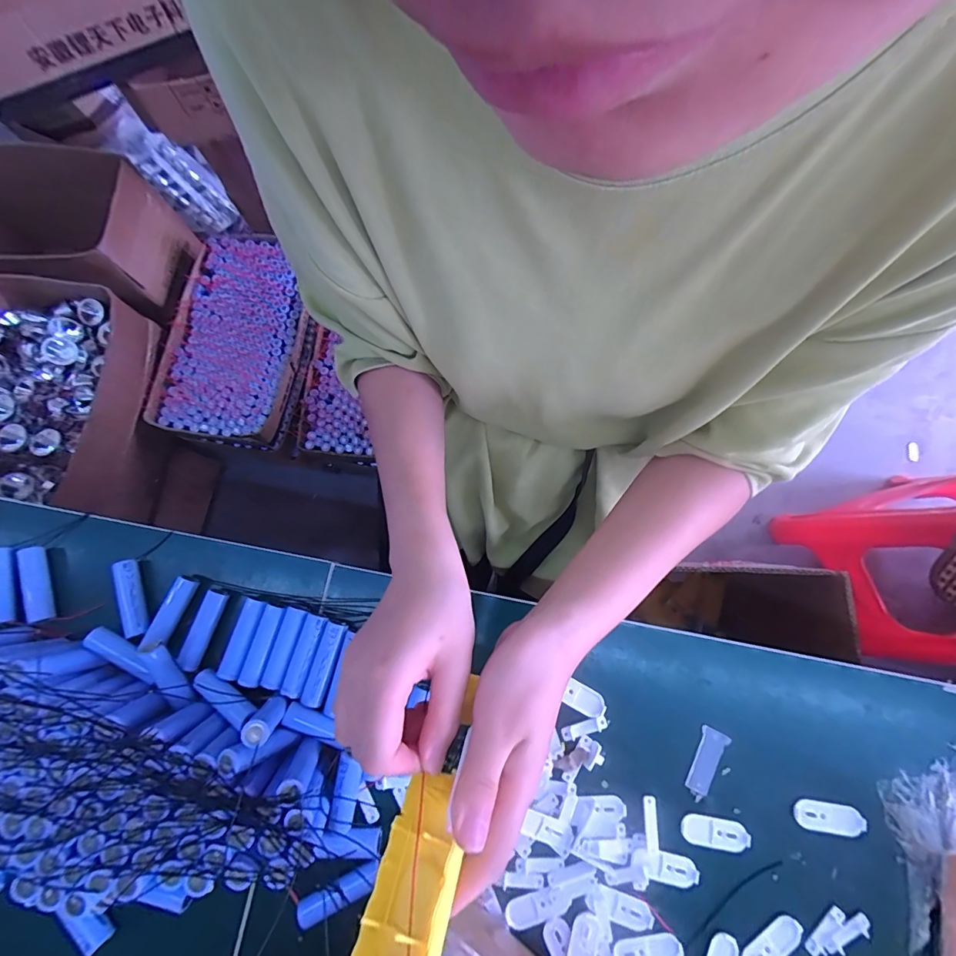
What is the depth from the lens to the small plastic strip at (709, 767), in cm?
34.6
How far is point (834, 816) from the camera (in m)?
0.331
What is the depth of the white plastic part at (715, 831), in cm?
33.5
